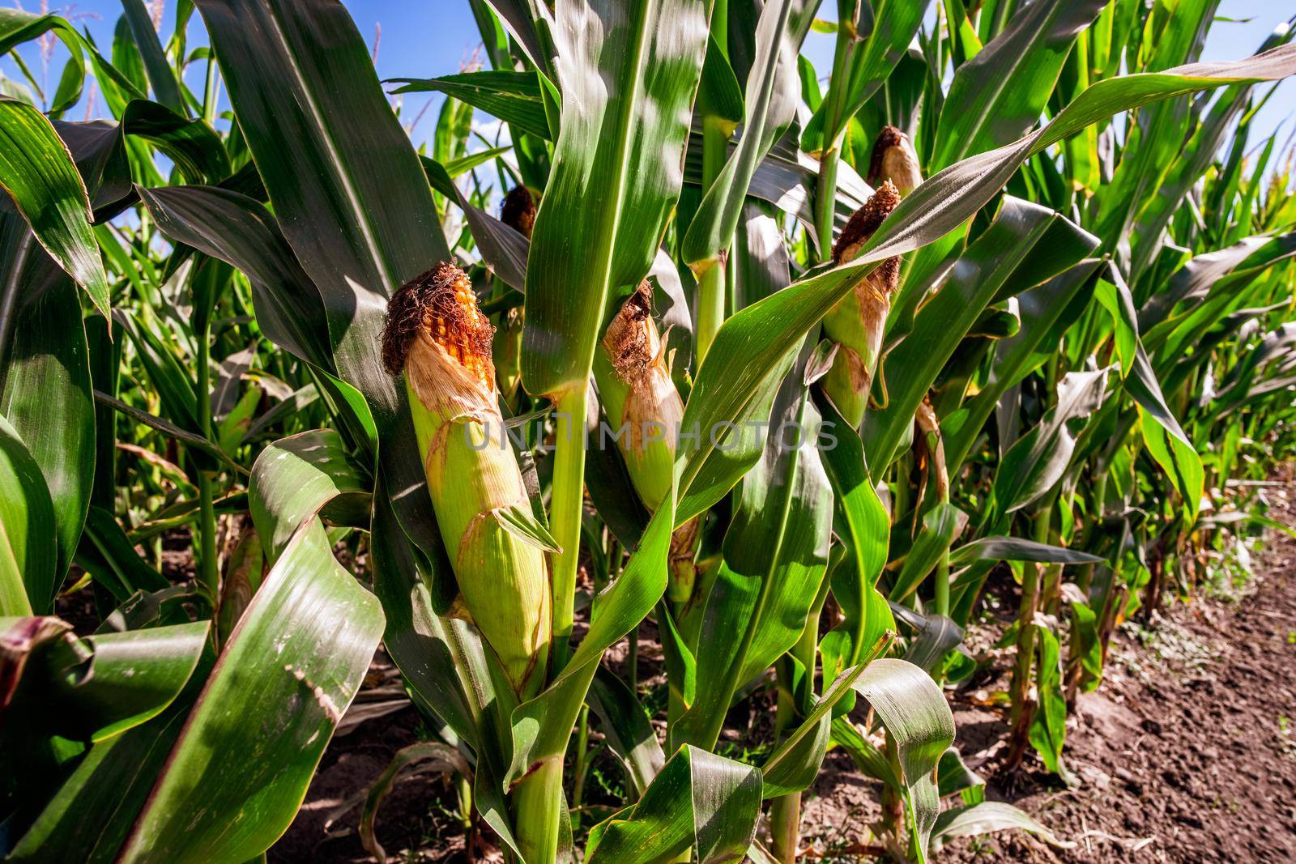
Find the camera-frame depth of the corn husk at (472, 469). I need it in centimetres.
50.8
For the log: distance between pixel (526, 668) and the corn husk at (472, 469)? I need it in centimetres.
14.2
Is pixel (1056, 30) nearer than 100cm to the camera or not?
yes
